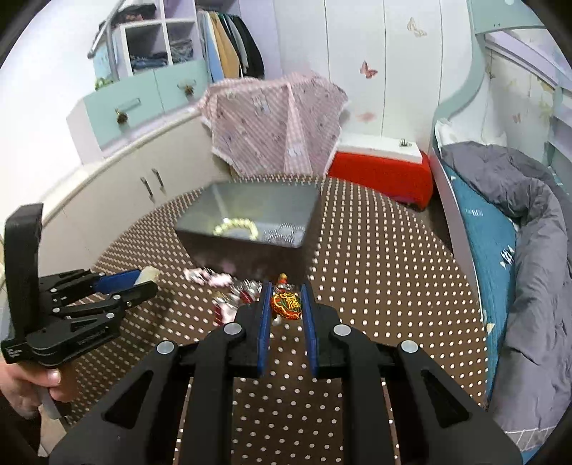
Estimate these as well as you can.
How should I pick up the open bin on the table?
Hold it by both sides and keep it level so the things inside don't spill.

Find the distance between the red-and-gold embroidered charm near (287, 305) and the camera. A rough figure will do. Tell me briefly.
118 mm from the camera.

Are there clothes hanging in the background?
Yes, at the top left.

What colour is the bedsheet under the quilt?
Blue

